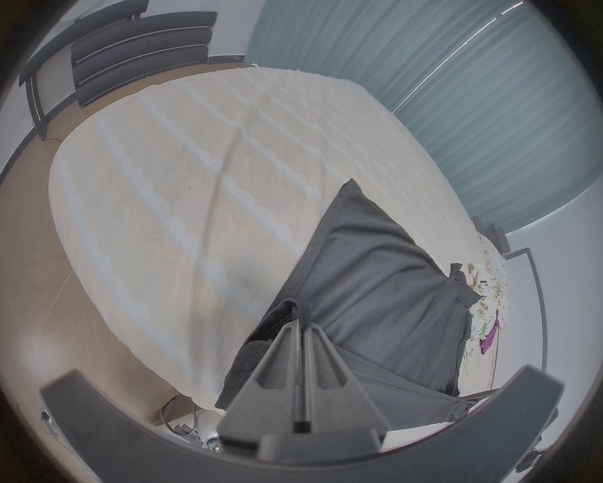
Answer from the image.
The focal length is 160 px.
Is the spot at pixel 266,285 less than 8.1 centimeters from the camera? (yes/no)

No.

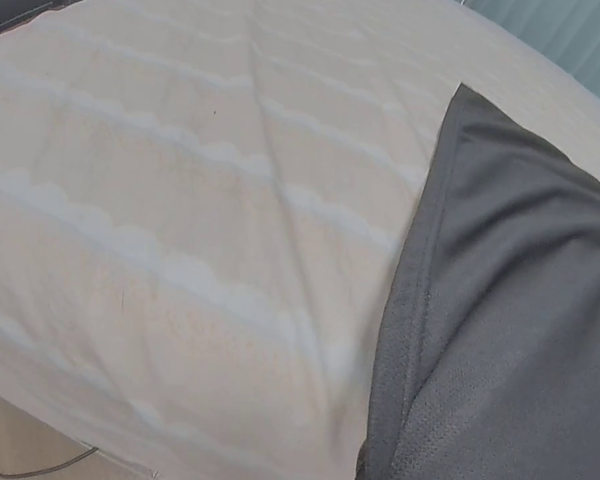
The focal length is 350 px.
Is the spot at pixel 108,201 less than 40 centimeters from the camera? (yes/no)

Yes.

